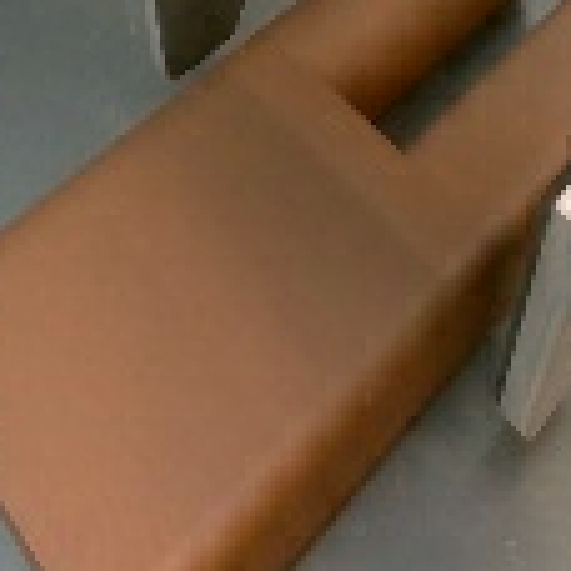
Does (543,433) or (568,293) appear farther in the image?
(543,433)

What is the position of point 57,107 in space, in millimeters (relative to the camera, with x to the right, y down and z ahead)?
(-50, -29, 174)

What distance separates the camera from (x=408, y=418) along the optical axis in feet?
0.416

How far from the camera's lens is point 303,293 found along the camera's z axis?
0.391 ft

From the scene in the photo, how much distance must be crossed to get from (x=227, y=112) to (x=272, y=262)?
0.089 feet

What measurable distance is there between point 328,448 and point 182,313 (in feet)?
0.088

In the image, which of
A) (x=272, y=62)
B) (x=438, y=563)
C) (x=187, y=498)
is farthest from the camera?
(x=272, y=62)

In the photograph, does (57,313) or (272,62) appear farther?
(272,62)

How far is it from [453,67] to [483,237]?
0.209ft

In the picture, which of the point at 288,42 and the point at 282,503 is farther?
the point at 288,42

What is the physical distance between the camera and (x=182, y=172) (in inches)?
5.18

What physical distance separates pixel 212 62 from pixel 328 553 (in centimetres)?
9.2

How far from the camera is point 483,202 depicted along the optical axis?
128 millimetres

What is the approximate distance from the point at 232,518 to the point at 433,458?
0.044 meters

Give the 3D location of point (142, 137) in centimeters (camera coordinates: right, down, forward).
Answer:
(-2.4, -1.9, 13.7)

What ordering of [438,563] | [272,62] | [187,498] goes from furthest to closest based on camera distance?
[272,62] > [438,563] > [187,498]

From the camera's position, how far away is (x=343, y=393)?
0.364 ft

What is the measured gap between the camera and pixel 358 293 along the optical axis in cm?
11.9

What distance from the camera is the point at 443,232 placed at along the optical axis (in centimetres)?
12.5

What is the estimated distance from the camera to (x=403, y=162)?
132 mm

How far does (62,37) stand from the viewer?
0.609ft

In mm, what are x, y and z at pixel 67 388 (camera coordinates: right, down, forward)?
(-31, 11, 111)

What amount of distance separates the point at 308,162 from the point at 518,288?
40 mm
